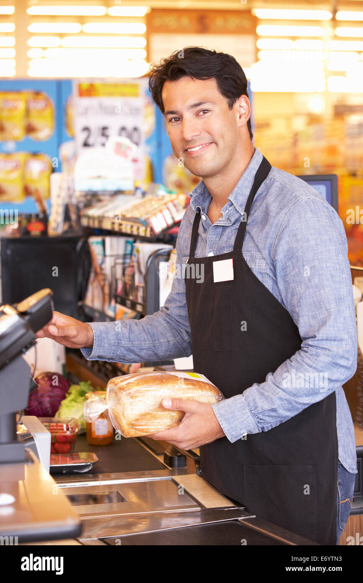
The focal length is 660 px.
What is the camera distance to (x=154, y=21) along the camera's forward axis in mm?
8492

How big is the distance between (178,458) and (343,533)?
26.4 inches

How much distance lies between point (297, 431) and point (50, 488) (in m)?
0.81

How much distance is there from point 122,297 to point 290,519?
1.89 meters

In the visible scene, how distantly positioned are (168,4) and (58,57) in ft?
5.21

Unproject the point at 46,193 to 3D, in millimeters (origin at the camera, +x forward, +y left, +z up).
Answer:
(6465, 1320, 956)

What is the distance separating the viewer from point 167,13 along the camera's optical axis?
848cm

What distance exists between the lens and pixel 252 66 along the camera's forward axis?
29.4 feet

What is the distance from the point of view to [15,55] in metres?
8.53

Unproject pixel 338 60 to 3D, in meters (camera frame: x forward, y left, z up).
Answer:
(9.58, -2.27, 3.34)

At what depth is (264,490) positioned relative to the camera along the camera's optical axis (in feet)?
5.83

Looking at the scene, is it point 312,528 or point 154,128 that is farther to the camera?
point 154,128

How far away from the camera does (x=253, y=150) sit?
196 centimetres

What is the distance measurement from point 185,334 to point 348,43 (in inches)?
333

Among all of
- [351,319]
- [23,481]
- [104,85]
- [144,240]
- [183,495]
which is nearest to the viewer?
[23,481]

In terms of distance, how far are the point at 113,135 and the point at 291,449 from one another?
4899 mm

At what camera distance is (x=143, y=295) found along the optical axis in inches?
122

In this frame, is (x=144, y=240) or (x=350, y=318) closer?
(x=350, y=318)

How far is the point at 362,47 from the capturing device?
9.66 metres

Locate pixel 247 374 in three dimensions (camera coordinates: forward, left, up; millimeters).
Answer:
(1788, -177, -224)

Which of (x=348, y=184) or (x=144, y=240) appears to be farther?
(x=348, y=184)

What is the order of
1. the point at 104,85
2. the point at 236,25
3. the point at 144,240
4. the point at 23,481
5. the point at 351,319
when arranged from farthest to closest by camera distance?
the point at 236,25
the point at 104,85
the point at 144,240
the point at 351,319
the point at 23,481

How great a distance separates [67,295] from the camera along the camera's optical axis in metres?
5.09
